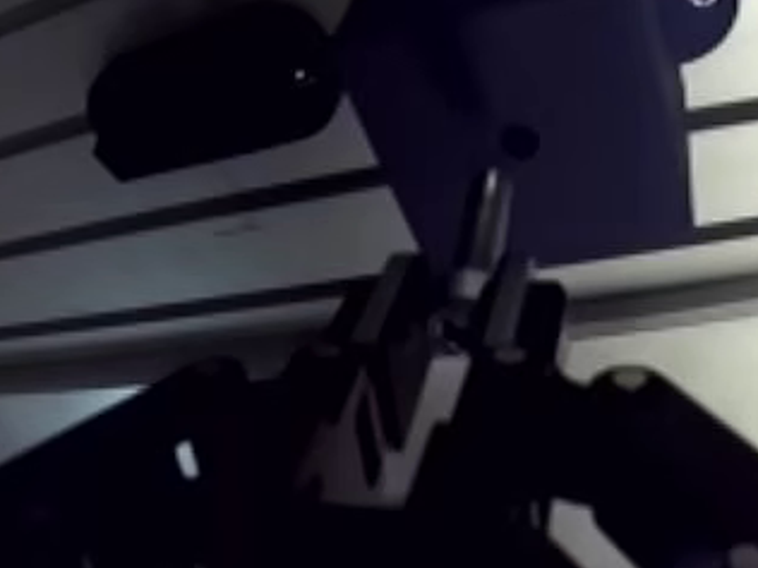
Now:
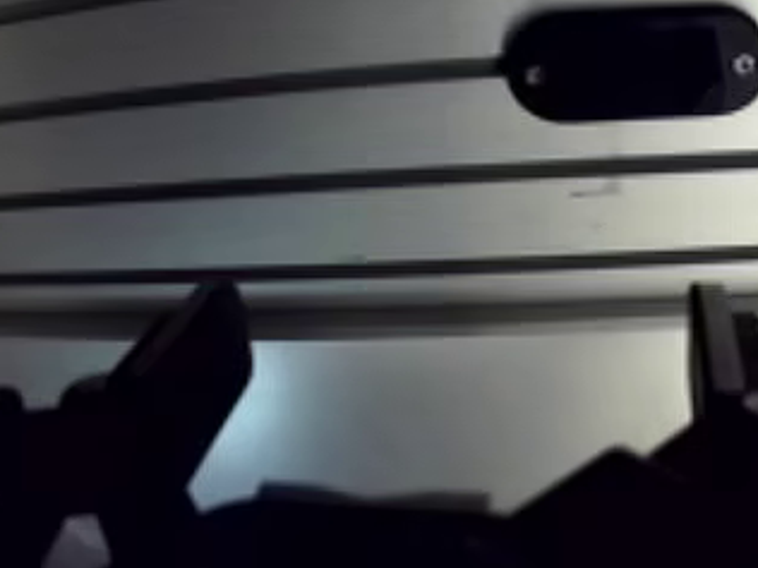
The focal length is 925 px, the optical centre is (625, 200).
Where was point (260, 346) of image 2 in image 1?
[36, 398]
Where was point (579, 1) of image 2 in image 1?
[134, 39]
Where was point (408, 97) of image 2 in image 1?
[44, 160]
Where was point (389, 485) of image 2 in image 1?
hidden
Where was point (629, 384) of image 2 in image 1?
hidden
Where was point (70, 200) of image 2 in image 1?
out of view
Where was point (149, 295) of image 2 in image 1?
out of view
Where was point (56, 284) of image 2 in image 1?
out of view
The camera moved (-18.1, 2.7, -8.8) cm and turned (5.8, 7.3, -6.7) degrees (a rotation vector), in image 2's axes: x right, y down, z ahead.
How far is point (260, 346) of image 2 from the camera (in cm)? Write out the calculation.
Same point in image 1: (36, 398)
Lens distortion: too large to triangulate
Depth by eye ≈ 43.2 cm
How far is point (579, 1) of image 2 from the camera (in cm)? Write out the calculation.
Same point in image 1: (134, 39)
Lens distortion: too large to triangulate
Depth by eye ≈ 35.3 cm
